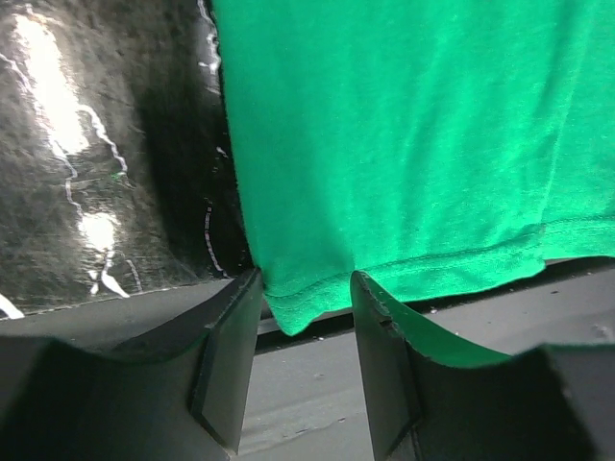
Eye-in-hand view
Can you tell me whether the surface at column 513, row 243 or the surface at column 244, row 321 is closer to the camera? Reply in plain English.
Looks like the surface at column 244, row 321.

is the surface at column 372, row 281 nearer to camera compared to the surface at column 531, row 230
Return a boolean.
True

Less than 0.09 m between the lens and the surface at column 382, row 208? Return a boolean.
False

